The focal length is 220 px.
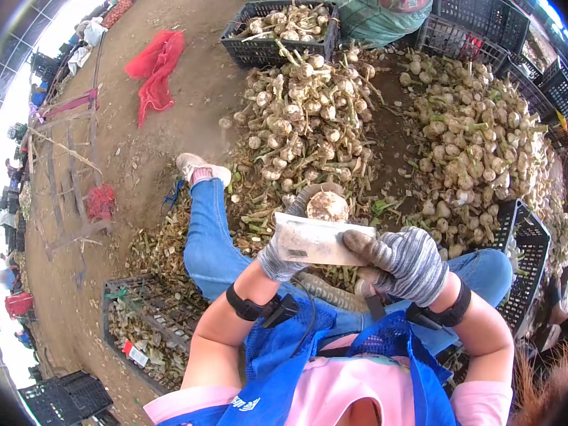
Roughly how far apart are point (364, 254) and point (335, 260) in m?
0.033

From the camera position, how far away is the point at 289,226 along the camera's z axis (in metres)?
0.224

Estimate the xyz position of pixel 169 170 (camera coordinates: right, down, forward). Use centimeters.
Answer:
(-52.4, -19.3, 88.0)

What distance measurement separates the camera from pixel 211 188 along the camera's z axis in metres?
0.673

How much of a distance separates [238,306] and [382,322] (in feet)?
0.905

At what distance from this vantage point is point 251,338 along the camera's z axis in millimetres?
414

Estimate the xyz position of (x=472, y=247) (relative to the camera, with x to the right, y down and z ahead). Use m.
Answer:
(0.662, 0.125, 0.542)

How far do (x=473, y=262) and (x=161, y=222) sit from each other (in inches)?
42.85

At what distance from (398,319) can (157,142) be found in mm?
1177

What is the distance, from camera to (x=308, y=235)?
22.8cm

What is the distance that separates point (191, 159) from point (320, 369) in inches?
30.54

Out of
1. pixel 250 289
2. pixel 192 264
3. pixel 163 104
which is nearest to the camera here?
pixel 250 289

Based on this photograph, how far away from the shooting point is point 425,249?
218mm

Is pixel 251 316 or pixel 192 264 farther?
pixel 192 264

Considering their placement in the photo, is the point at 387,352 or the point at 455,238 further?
the point at 455,238

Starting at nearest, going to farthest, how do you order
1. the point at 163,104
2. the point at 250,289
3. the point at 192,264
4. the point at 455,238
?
the point at 250,289, the point at 192,264, the point at 455,238, the point at 163,104

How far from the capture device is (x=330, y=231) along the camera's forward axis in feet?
0.775

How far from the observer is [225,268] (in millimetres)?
469

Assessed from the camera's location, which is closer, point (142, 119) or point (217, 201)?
point (217, 201)

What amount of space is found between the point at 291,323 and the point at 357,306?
20.5 centimetres

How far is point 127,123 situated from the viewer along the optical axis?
3.195 feet

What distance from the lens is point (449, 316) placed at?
0.197 metres

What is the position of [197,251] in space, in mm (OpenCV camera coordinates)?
(-204, 92, 479)
